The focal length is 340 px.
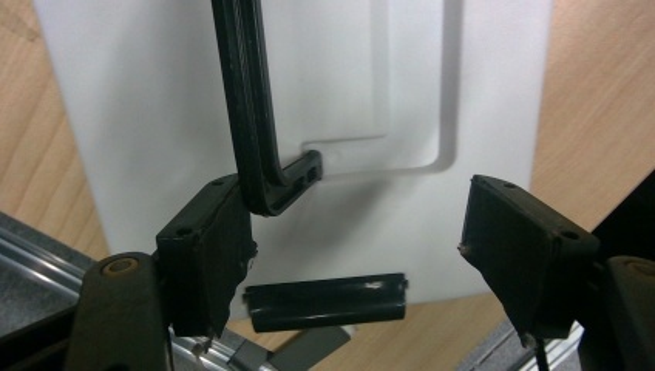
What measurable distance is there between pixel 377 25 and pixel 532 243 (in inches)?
3.38

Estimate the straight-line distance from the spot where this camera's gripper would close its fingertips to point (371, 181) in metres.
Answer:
0.022

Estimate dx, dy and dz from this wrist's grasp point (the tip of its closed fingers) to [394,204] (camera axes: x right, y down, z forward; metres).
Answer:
(0.017, 0.000, 0.022)

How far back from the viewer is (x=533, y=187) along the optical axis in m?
0.164

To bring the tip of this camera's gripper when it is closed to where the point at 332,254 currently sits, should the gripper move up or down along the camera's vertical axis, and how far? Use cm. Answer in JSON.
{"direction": "down", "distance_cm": 2.1}

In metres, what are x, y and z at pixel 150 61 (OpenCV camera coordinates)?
(-0.062, -0.044, 0.116)

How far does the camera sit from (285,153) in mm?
128

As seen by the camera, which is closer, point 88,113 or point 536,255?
point 536,255

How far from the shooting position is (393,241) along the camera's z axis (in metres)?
0.140

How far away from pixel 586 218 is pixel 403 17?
0.140 m

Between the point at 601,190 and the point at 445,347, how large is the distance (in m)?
0.116

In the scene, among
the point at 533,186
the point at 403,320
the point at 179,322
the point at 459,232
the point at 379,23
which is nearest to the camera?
the point at 179,322

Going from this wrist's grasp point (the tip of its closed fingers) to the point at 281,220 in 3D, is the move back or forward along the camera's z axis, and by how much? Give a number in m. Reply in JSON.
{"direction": "forward", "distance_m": 0.022}

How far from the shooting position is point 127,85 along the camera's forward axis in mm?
118

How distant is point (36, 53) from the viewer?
13.7 cm

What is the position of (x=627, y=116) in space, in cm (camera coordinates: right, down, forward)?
(14.0, -3.2, 15.5)

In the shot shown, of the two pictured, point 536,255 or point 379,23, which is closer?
point 536,255

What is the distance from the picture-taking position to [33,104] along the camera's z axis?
0.142 m

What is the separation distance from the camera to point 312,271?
0.468 ft

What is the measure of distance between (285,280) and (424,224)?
0.207 feet

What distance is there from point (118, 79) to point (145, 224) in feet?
0.183

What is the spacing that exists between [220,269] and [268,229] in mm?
61

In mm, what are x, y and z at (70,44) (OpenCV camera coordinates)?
(-87, -48, 113)

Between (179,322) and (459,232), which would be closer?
(179,322)

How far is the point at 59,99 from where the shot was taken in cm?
14.2

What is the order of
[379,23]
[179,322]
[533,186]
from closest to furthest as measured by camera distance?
[179,322] → [379,23] → [533,186]

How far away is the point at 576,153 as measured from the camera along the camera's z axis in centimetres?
15.9
